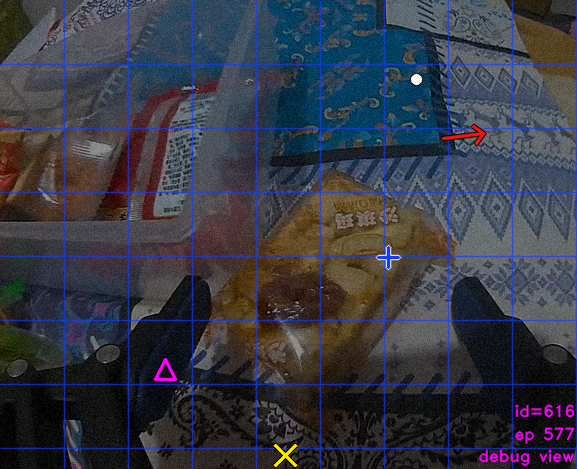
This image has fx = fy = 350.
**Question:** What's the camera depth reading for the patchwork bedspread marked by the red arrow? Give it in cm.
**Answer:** 15.5cm or so.

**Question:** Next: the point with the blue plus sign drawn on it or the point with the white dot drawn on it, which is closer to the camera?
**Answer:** It's the point with the blue plus sign drawn on it.

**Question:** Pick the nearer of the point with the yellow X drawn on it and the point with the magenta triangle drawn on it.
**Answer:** the point with the magenta triangle drawn on it

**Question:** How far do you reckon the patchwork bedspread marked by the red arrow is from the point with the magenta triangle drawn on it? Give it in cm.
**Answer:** That's roughly 17.1cm.

